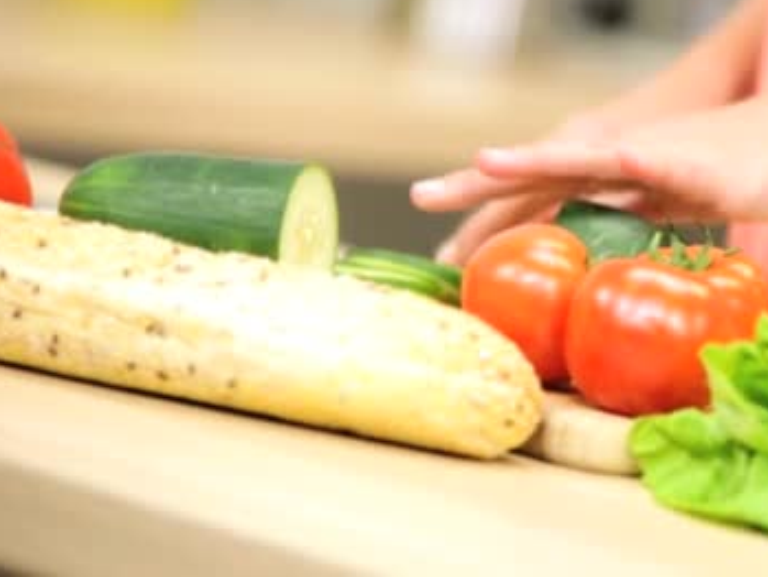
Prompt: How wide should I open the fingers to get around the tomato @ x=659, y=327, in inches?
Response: roughly 3.1 in

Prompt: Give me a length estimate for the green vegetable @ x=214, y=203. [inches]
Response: roughly 4.0 in

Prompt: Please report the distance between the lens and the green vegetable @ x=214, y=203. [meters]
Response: roughly 1.353 m

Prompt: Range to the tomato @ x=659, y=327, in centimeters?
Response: roughly 129.8 cm

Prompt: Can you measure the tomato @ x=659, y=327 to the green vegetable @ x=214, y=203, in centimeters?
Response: roughly 18.1 cm

